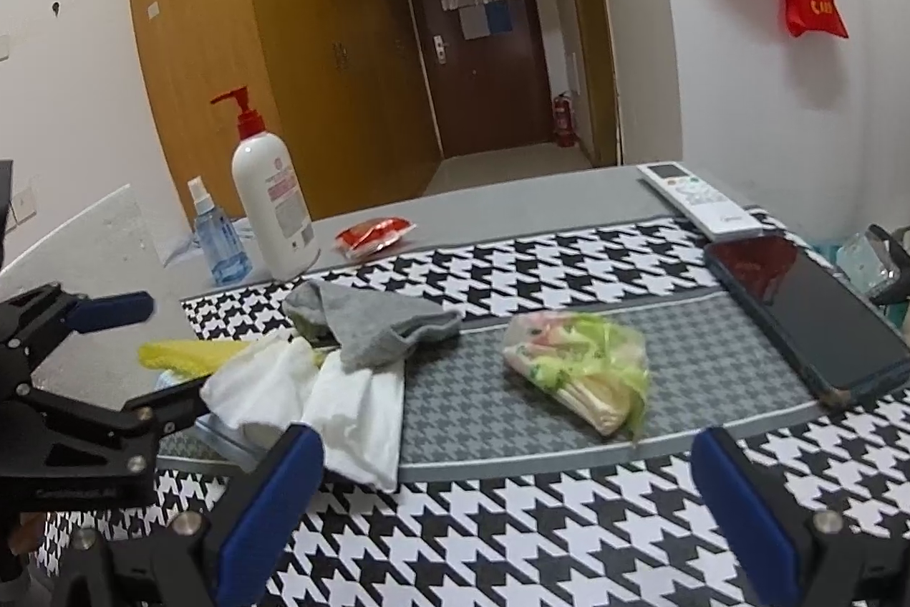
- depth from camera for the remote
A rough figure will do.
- 14in
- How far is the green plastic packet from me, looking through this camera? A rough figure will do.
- 8in
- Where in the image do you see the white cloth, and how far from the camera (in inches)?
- (319, 395), 7in
